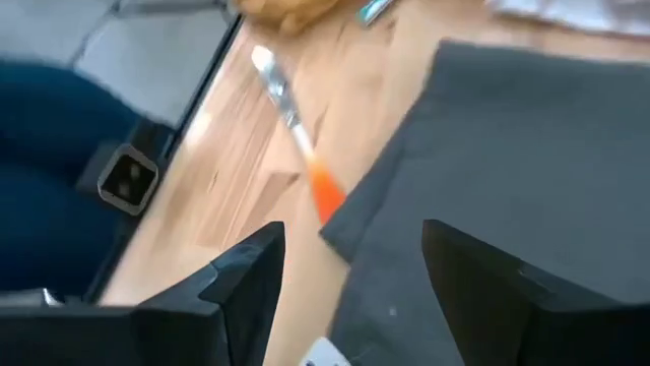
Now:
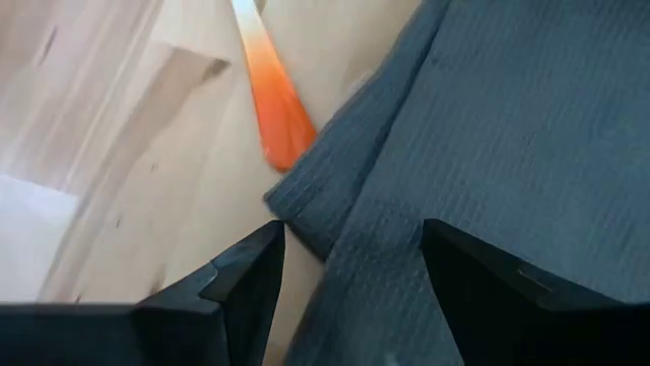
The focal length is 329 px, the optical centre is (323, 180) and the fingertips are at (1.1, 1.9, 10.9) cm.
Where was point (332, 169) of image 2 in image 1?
[353, 217]
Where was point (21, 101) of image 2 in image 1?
[201, 210]
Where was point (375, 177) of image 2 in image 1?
[378, 216]
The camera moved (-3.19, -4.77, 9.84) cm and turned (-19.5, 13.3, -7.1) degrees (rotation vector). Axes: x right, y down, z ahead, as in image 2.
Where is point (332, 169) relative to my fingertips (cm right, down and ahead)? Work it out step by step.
Same point in image 1: (353, 217)
Lens distortion: small
Without the rotation = (353, 217) rotated by (19.5, -13.3, 7.1) degrees = (278, 102)
Parallax in y = 102 - 169 = -67 px
Pixels from centre = 102 - 180 = -78 px
Depth = (focal length * move down - pixels from centre * move ahead) / parallax = (329 * (-4.77) - (-78) * 9.84) / (-67) = (-1569.33 - (-767.52)) / (-67) = -801.81 / (-67) = 12.0 cm
Right of the camera = (x - centre x) * depth / focal length = (332 - 323) * 12.0 / 329 = 0.3 cm
Down from the camera = (y - centre y) * depth / focal length = (169 - 180) * 12.0 / 329 = -0.4 cm
From the fingertips = (right, down, depth) - fingertips = (0.3, -0.4, 12.0) - (1.1, 1.9, 10.9) = (-0.8, -2.3, 1.1) cm
Would closing now pinch that exact spot? no
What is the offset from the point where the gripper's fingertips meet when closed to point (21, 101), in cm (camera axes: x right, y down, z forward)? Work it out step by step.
Same point in image 1: (201, 210)
Lens distortion: small
Without the rotation = (201, 210) rotated by (19.5, -13.3, 7.1) degrees = (101, 69)
Parallax in x = 101 - 21 = 80 px
Pixels from centre = 101 - 323 = -222 px
Depth = (focal length * move right - pixels from centre * move ahead) / parallax = (329 * (-3.19) - (-222) * 9.84) / 80 = (-1049.51 - (-2184.48)) / 80 = 1134.97 / 80 = 14.2 cm
Right of the camera ~ -13.2 cm
Down from the camera ~ -3.4 cm
From the fingertips = (right, down, depth) - fingertips = (-13.2, -3.4, 14.2) - (1.1, 1.9, 10.9) = (-14.3, -5.3, 3.3) cm
Would closing now pinch that exact spot? no
